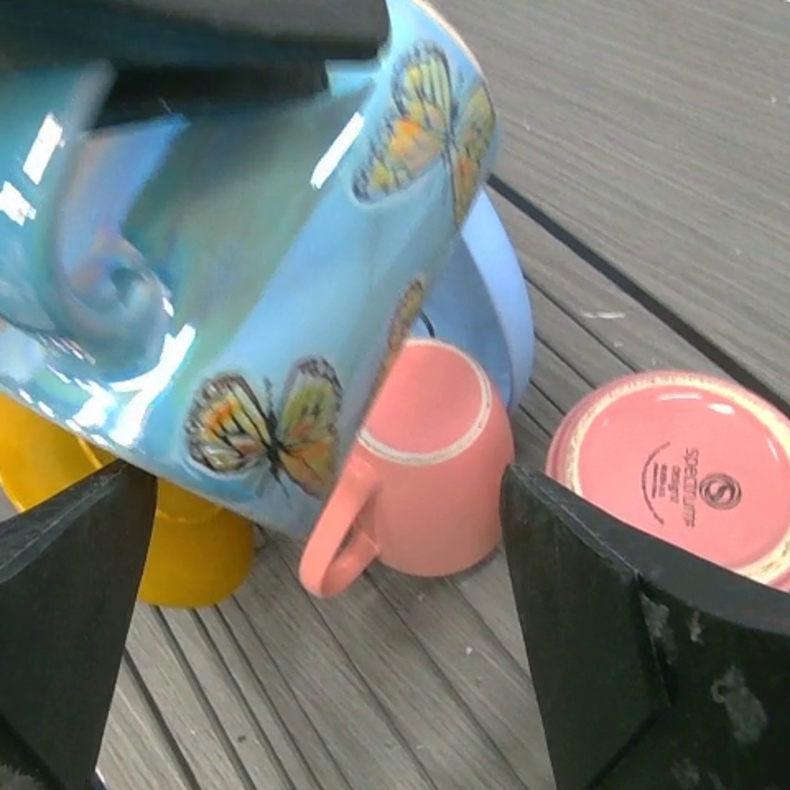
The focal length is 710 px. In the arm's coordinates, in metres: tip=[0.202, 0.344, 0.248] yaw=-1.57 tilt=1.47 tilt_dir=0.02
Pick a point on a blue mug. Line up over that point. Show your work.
Blue mug: at (203, 254)
Where the gripper would land: (322, 477)
Error right in the picture ≈ -0.013 m
Error up in the picture ≈ 0.022 m
Picture right, in the arm's axes = (cos(yaw), sin(yaw)) = (cos(-1.57), sin(-1.57)) = (0.001, -1.000)
Picture up, in the arm's axes = (-sin(yaw), cos(yaw)) = (1.000, 0.001)
Move = error right × picture right + error up × picture up = -0.013 × (0.001, -1.000) + 0.022 × (1.000, 0.001) = (0.022, 0.013) m
Goal = tip + move = (0.202, 0.344) + (0.022, 0.013) = (0.224, 0.357) m
Length of the move = √(0.022² + 0.013²) = 0.026 m
Already lined up (within 0.02 m)? 0.026 ≥ 0.02, so no
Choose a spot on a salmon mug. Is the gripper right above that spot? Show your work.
Salmon mug: at (412, 519)
Where the gripper would land: (322, 477)
Error right in the picture ≈ 0.008 m
Error up in the picture ≈ 0.052 m (measured in the arm's xy plane; from this camera angle, the point appears below the landing spot)
Picture right, in the arm's axes = (cos(yaw), sin(yaw)) = (cos(-1.57), sin(-1.57)) = (0.001, -1.000)
Picture up, in the arm's axes = (-sin(yaw), cos(yaw)) = (1.000, 0.001)
Move = error right × picture right + error up × picture up = 0.008 × (0.001, -1.000) + 0.052 × (1.000, 0.001) = (0.052, -0.008) m
Goal = tip + move = (0.202, 0.344) + (0.052, -0.008) = (0.254, 0.336) m
Length of the move = √(0.052² + (-0.008)²) = 0.053 m
Lined up (within 0.02 m)? 0.053 ≥ 0.02, so no
